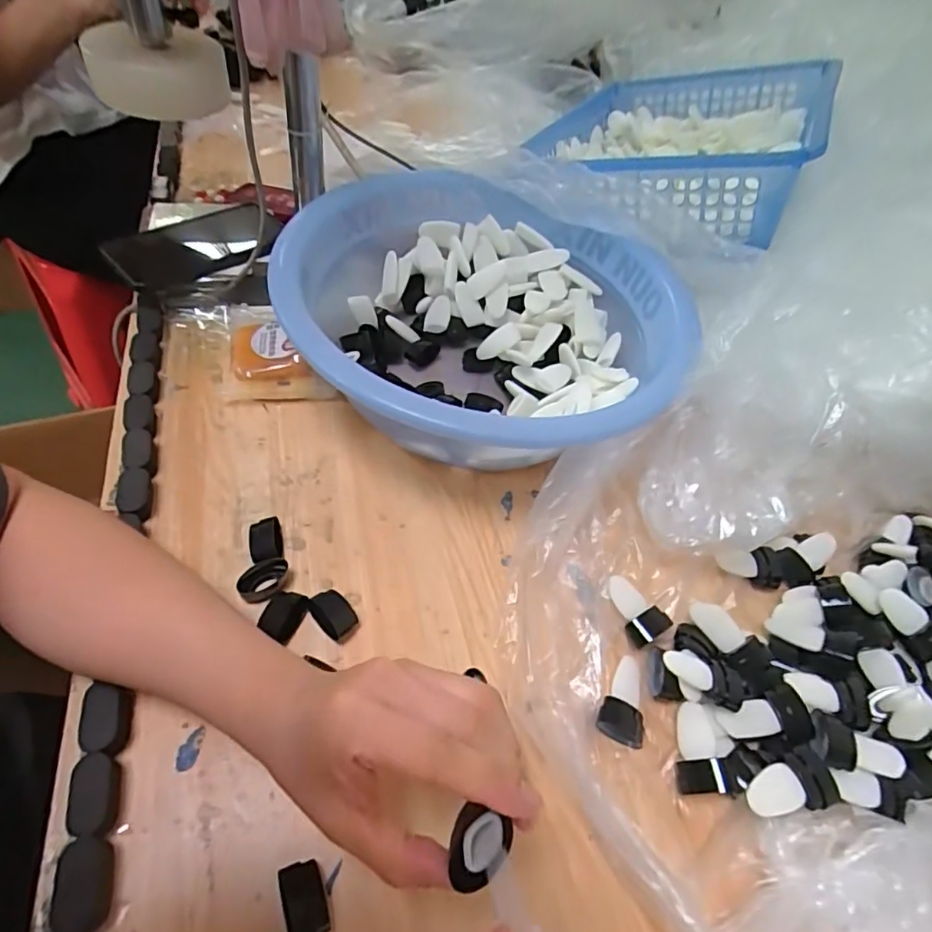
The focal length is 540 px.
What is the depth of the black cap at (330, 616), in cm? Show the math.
Endpoints: (316, 594), (351, 636)
Physical size ≈ 3.6 cm
Apparent size = √((351 - 316)² + (636 - 594)²) = 55 px
Depth = focal length × physical size / apparent size = 540 × 3.6 / 55 = 35.3 cm
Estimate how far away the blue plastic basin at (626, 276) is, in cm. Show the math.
Endpoints: (274, 246), (671, 403)
Physical size ≈ 37.5 cm
Apparent size = √((671 - 274)² + (403 - 246)²) = 427 px
Depth = focal length × physical size / apparent size = 540 × 37.5 / 427 = 47.4 cm
